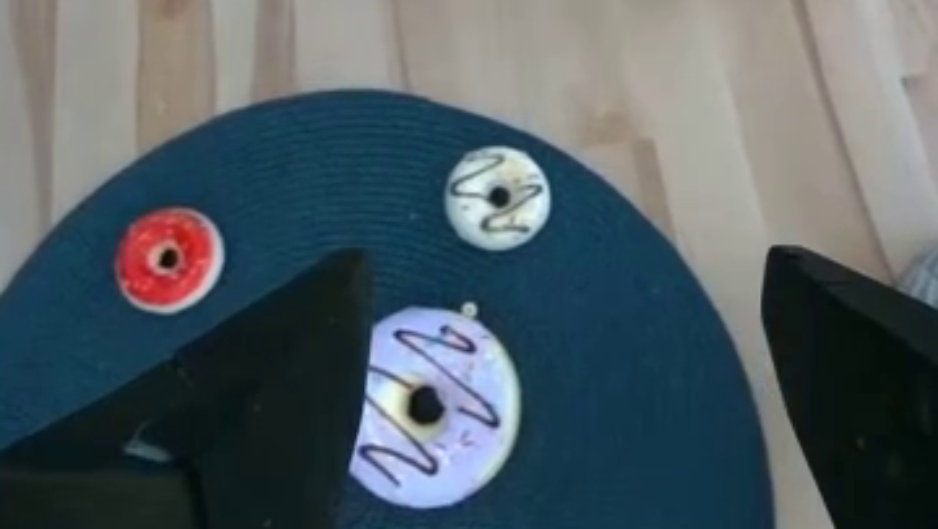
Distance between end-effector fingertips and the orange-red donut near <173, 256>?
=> The gap is 13.3 inches.
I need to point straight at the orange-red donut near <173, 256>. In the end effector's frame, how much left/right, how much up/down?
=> The sideways and vertical offset from the gripper's axis to the orange-red donut near <173, 256> is 6.6 inches left and 5.2 inches down.
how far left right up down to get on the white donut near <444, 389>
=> Needs 1.5 inches left and 6.7 inches down to point at the white donut near <444, 389>.
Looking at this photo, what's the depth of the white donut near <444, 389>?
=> The white donut near <444, 389> sits about 14.4 inches away.
